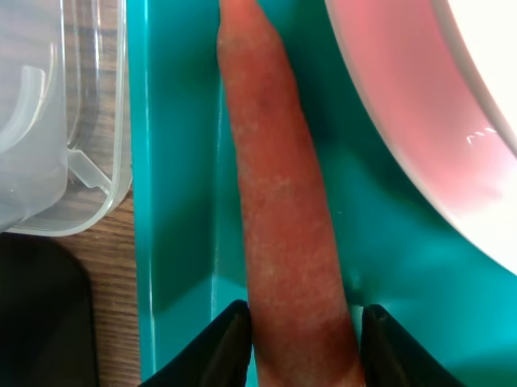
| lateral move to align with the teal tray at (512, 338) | 6 cm right |
